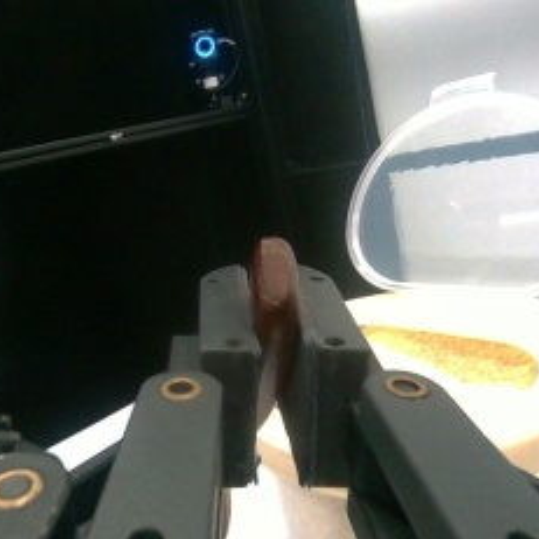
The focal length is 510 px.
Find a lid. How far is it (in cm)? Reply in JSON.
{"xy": [479, 211], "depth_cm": 31.9}
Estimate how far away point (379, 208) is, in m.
0.38
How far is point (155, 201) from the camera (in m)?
1.40
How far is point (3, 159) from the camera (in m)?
1.13
